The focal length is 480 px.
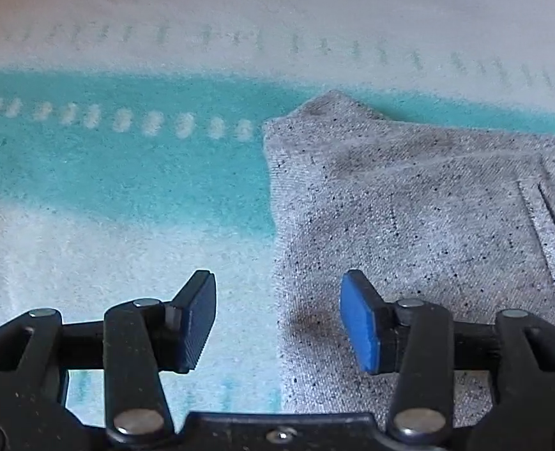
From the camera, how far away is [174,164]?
24.3 cm

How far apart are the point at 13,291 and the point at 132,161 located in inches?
3.64

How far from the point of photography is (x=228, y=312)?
0.676ft

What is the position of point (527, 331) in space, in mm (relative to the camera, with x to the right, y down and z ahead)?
(51, 23, 87)

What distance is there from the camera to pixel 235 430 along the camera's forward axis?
0.210 feet

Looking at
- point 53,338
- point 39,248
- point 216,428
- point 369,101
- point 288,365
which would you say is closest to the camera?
point 216,428

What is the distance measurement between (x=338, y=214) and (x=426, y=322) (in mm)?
116

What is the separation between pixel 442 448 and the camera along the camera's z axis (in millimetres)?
58

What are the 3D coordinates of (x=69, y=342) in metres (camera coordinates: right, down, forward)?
(-0.044, 0.026, 0.093)

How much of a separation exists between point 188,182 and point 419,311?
6.41 inches

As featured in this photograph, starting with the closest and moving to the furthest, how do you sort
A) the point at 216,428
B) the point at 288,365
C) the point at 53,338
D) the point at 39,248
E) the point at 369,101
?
the point at 216,428
the point at 53,338
the point at 288,365
the point at 39,248
the point at 369,101

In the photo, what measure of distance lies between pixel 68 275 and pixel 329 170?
0.438 feet

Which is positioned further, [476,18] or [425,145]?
[476,18]

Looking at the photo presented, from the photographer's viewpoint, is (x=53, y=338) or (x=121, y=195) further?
(x=121, y=195)

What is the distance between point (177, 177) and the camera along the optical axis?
23.9 cm

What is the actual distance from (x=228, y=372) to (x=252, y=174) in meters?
0.101

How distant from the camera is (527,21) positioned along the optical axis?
12.42 inches

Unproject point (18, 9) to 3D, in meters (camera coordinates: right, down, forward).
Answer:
(-0.197, -0.157, 0.294)

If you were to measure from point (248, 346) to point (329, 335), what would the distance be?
1.46 inches

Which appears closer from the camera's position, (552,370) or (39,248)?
(552,370)

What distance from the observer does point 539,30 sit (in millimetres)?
311

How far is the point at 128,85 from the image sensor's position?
0.266 m

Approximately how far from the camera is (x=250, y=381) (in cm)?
18.9
